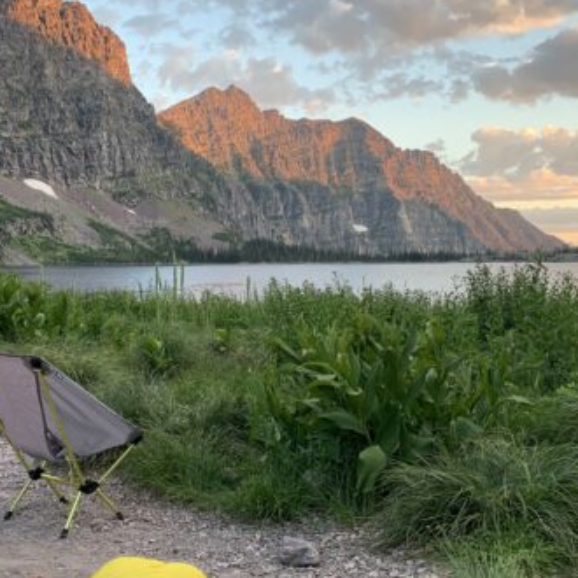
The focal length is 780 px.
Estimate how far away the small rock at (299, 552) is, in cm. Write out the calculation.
Endpoints: (277, 557), (321, 557)
Real size ~ 24.3 cm
Size in the image = 321 - 277 = 44 px
Depth = focal length * real size / size in the image = 780 * 24.3 / 44 = 430.8 cm
